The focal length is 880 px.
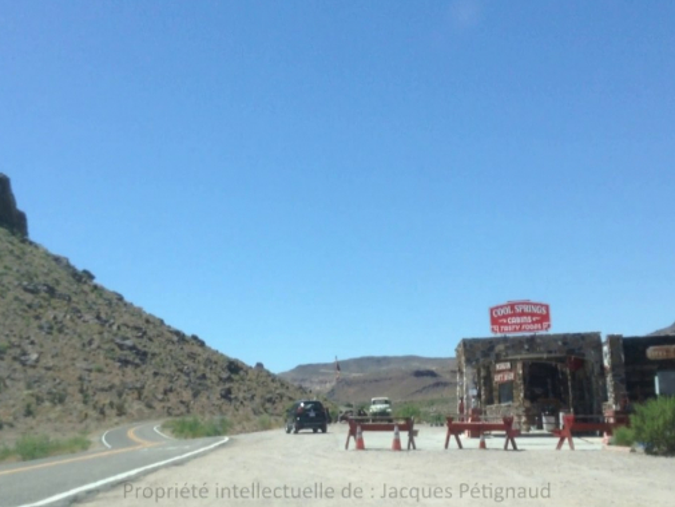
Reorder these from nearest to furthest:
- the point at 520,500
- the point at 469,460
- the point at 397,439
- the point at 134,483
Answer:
the point at 520,500 → the point at 134,483 → the point at 469,460 → the point at 397,439

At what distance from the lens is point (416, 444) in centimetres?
2898

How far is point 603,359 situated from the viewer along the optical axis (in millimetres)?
35855

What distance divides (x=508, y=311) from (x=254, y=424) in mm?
30293

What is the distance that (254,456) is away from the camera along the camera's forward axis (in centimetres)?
2328

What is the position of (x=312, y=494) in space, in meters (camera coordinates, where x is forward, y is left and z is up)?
(13.53, 0.39, -3.70)

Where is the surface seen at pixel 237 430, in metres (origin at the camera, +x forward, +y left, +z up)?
(55.97, 6.39, -11.24)

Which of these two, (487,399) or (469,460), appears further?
(487,399)

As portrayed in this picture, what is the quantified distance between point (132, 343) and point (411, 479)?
62.7 meters

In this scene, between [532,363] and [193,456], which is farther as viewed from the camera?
[532,363]

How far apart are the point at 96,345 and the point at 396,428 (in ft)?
165

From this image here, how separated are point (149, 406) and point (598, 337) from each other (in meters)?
41.2

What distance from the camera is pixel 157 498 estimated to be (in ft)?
43.6

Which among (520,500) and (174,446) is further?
(174,446)

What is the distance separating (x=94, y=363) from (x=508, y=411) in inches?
1565

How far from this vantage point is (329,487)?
1452 cm

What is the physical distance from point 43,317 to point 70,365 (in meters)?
7.04

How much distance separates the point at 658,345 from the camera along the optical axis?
3401cm

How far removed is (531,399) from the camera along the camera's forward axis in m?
38.9

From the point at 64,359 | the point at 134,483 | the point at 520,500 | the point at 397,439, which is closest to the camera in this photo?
the point at 520,500

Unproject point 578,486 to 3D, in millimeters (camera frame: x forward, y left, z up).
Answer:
(14436, -3953, -3821)

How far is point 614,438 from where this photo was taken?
82.2 ft

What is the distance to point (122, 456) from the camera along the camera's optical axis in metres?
24.3
